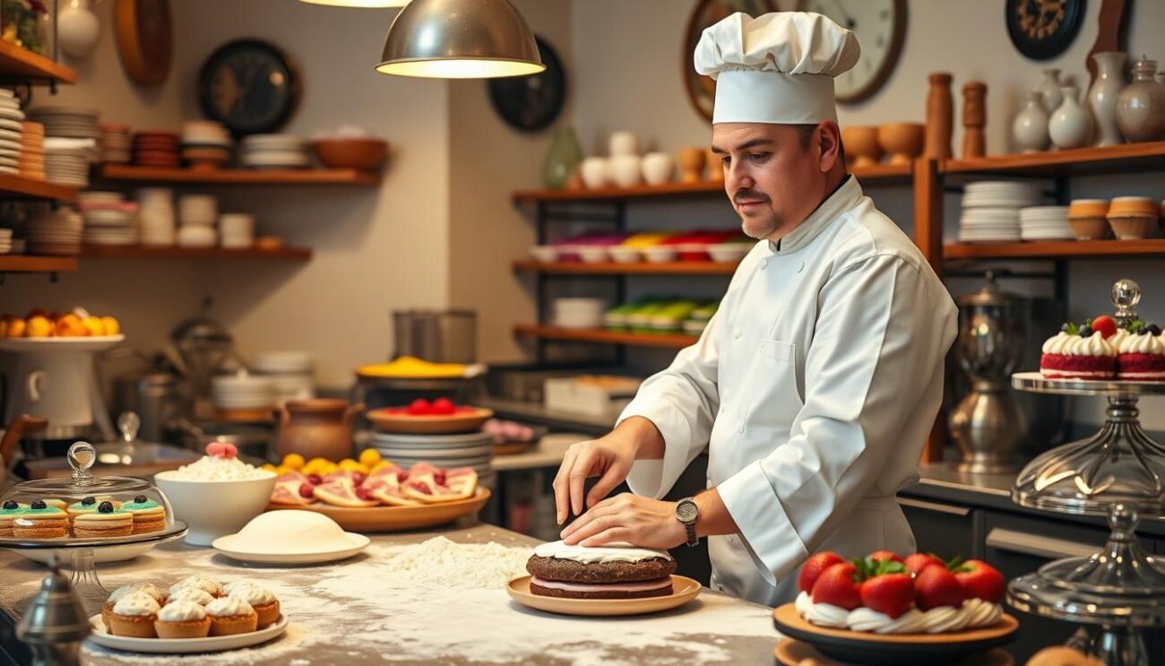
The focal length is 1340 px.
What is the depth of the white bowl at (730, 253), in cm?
498.8
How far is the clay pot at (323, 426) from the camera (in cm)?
337.7
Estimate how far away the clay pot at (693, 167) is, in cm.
524.6
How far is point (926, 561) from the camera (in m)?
1.71
